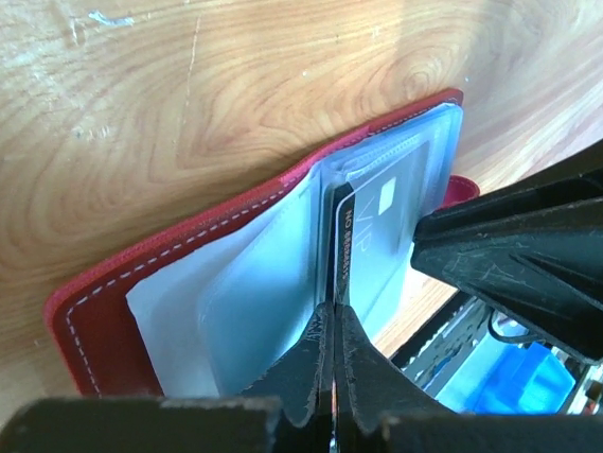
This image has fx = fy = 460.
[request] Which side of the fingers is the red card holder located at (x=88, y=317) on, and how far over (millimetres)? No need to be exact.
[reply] left by 48
